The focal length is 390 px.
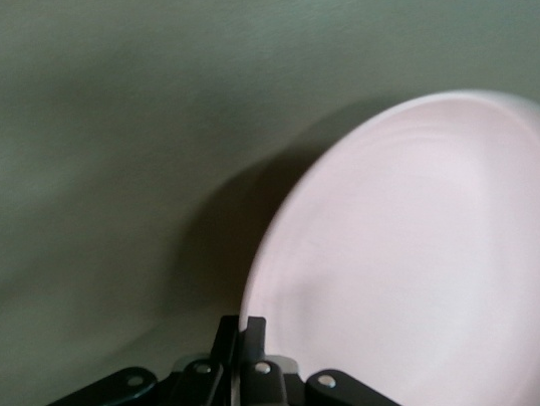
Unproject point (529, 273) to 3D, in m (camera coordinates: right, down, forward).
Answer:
(0.141, 0.038, 0.210)

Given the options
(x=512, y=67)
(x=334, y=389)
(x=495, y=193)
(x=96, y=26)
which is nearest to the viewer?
(x=334, y=389)

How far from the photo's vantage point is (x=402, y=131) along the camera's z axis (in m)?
0.170

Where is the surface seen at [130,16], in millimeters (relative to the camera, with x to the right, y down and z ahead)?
(-54, -72, 150)

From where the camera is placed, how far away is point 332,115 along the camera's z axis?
197 millimetres

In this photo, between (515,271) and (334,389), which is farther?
(515,271)

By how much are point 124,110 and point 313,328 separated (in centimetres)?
12.3

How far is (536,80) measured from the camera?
0.874ft

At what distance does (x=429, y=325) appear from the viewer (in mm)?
202

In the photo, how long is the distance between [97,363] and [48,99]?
0.108m

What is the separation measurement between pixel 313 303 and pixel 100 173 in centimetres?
10.6

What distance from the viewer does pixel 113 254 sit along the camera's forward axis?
6.29 inches

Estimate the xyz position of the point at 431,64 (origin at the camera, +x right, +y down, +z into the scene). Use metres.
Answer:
(0.092, -0.079, 0.223)

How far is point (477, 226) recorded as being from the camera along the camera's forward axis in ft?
0.652

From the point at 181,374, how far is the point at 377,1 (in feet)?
0.641

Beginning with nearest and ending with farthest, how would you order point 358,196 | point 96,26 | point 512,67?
point 96,26
point 358,196
point 512,67

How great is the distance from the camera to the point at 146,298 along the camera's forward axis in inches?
6.59

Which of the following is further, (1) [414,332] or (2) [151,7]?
(1) [414,332]

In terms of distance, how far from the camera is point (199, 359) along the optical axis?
125 mm

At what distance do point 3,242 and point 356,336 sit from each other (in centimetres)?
15.5

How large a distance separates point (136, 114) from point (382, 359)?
16.3cm

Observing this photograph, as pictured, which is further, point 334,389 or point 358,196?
point 358,196

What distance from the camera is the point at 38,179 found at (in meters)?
0.143
